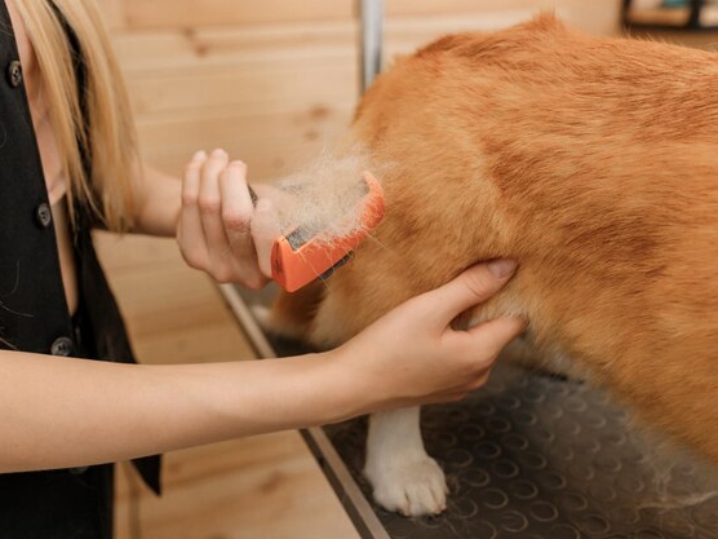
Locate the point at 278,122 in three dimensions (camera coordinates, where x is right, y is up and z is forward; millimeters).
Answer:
(-166, 303, 1484)

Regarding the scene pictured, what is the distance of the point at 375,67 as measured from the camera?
43.1 inches

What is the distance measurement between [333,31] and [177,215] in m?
0.69

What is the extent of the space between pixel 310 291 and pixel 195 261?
0.49 ft

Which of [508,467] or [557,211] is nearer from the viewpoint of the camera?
[557,211]

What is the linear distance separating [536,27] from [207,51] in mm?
852

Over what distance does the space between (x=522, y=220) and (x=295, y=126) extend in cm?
99

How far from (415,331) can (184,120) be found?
937 millimetres

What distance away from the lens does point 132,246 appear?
1.43m

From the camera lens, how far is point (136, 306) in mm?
1467

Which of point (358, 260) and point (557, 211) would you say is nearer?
point (557, 211)

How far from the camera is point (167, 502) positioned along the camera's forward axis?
1.57m

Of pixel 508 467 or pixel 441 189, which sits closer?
pixel 441 189

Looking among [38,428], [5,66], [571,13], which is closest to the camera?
[38,428]

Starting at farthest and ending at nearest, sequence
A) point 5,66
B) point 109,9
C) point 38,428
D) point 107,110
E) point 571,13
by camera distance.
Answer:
point 571,13 → point 109,9 → point 107,110 → point 5,66 → point 38,428

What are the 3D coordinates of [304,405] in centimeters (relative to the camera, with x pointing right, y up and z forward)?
(-5, -11, 59)

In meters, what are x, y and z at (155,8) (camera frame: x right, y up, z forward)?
(-0.37, 0.47, 1.31)

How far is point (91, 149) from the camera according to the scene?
0.86m

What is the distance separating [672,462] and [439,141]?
1.08ft

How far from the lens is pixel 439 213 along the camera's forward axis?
611 mm

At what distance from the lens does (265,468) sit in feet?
5.42

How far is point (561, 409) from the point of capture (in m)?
0.89

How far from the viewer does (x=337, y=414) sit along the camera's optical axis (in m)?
0.61
